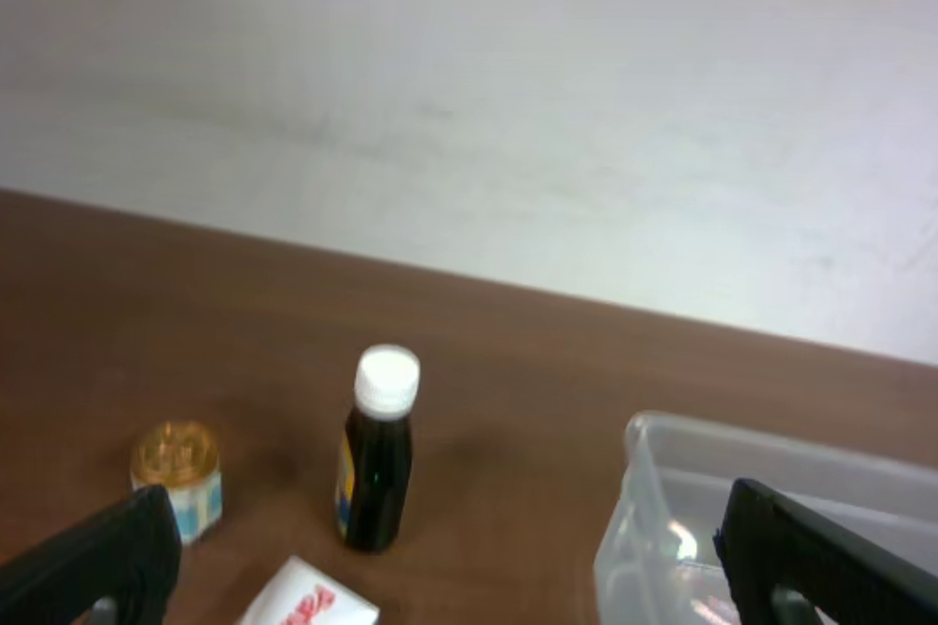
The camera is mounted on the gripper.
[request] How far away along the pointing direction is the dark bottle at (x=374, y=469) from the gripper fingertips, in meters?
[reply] Roughly 0.145m.
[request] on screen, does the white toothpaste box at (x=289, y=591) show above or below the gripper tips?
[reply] Below.
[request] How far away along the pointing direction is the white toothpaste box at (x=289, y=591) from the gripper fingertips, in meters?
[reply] Roughly 0.099m.
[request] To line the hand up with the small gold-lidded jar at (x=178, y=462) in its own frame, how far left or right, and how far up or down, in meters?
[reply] Left: 0.134m, down: 0.113m.
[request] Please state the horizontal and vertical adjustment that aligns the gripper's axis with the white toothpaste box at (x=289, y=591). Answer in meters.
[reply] Left: 0.074m, down: 0.149m.
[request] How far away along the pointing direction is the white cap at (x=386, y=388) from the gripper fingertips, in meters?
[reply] Roughly 0.148m.
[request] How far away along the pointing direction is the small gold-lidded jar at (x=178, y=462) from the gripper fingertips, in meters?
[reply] Roughly 0.142m.
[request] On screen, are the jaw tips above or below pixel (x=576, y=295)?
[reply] Below.
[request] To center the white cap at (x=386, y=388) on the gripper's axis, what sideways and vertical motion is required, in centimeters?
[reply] Left: 3.2cm, down: 7.4cm.
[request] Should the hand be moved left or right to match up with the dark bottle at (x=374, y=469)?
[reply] Left.
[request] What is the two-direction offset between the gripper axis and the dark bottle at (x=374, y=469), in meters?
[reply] Left: 0.040m, down: 0.119m.
